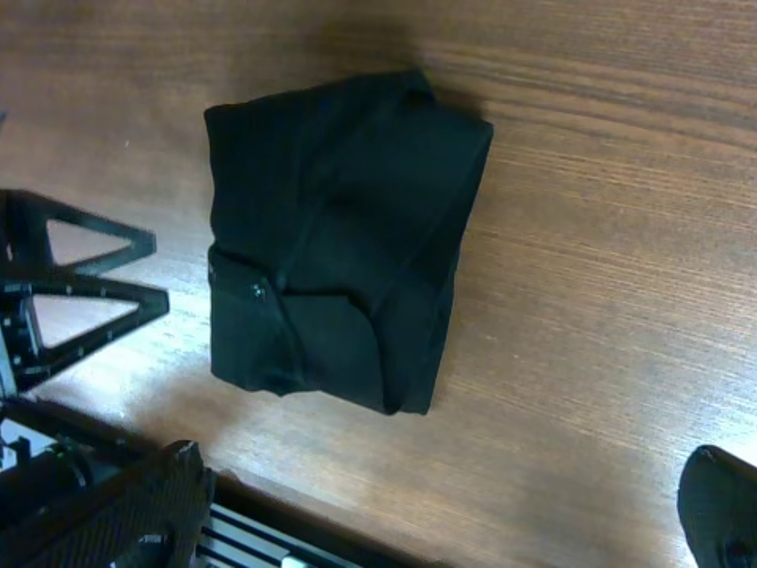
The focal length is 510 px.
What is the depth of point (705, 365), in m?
0.288
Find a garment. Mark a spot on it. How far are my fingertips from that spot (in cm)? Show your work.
Where the fingertips would meet: at (442, 470), depth ≈ 9.5 cm
Garment: at (347, 160), depth ≈ 29.3 cm
Forward = object depth − fingertip depth = 29.3 − 9.5 = 19.8 cm
Right of the fingertips ≈ -5.4 cm
Down from the fingertips ≈ -10.5 cm
Total distance = √(forward² + right² + down²) = √(19.8² + (-5.4)² + (-10.5)²) = 23.1 cm
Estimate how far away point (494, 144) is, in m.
0.306
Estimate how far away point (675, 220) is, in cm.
28.0
